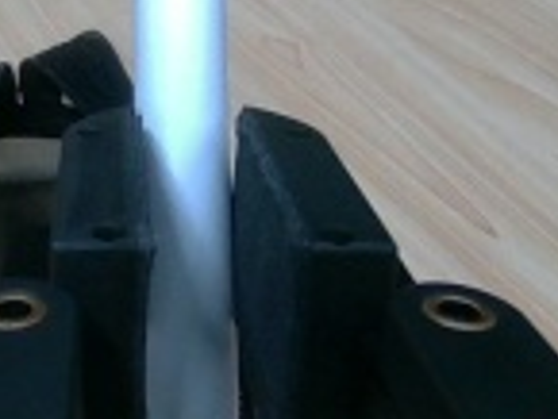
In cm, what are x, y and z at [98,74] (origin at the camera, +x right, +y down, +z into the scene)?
(-4.8, -3.6, 21.7)

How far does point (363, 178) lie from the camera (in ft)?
0.988

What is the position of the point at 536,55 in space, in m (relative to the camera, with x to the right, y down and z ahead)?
(0.099, -0.062, 0.354)

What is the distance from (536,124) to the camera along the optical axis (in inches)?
13.06

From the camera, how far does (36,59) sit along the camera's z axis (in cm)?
22.0

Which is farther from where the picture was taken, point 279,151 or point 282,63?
point 282,63

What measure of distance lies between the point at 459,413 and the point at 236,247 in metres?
0.043

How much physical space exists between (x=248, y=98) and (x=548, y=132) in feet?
0.361

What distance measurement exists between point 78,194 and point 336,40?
0.266 m

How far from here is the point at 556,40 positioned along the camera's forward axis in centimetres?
36.3

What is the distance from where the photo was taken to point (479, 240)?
0.296 m

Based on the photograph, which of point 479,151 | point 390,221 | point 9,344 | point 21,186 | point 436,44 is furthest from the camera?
point 436,44

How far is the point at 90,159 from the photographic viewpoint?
0.302 ft

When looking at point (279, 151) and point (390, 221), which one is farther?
point (390, 221)

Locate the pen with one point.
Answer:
[182, 13]

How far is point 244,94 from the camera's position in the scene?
313mm

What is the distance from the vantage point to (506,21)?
1.194 feet

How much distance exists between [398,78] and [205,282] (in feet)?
0.804
